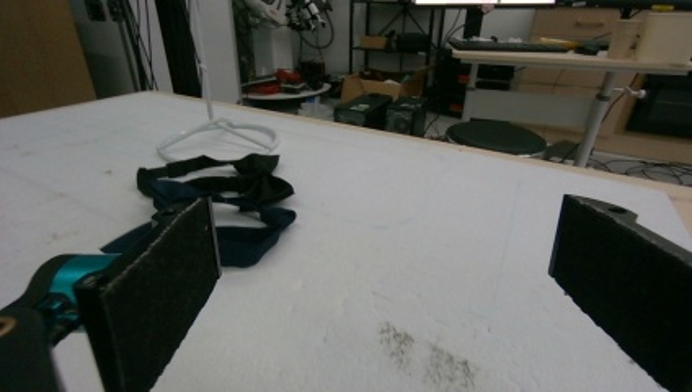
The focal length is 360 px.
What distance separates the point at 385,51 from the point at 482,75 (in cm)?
94.6

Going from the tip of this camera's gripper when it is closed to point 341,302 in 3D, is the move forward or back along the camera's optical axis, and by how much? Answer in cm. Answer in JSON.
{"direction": "forward", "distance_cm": 9.3}

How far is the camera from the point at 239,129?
1.578ft

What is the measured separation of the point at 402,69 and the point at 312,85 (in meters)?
0.82

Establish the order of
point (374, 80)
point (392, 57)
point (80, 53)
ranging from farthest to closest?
point (392, 57)
point (374, 80)
point (80, 53)

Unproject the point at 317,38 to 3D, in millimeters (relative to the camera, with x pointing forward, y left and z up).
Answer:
(3386, 275, 1500)

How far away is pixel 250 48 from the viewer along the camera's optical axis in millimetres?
2979

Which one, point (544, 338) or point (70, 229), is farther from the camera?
point (70, 229)

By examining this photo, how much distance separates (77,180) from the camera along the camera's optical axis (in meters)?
0.34

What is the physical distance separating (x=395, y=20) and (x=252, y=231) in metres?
3.27

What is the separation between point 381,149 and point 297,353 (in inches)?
11.22

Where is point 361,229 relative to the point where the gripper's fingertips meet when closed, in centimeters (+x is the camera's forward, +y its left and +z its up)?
(16.0, -0.3, -2.0)

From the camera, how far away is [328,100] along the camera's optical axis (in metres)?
3.24

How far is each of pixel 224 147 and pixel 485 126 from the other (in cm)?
104.8

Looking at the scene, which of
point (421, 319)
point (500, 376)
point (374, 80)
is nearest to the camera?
point (500, 376)

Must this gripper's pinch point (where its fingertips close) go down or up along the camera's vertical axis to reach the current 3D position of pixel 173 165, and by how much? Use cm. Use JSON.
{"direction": "up", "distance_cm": 3.5}

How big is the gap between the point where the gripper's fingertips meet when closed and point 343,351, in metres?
0.10

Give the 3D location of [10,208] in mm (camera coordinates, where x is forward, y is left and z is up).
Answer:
(292, 278, -11)

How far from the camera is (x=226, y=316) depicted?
0.20 m

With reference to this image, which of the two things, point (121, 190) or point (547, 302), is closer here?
point (547, 302)

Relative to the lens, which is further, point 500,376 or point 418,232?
point 418,232

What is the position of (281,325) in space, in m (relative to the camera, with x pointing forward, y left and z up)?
(0.190, 0.035, -0.070)

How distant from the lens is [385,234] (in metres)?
0.27

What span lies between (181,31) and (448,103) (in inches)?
79.81

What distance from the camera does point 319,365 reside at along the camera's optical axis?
0.17 metres

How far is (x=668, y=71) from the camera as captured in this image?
1136mm

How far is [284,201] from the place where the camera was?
30.8 cm
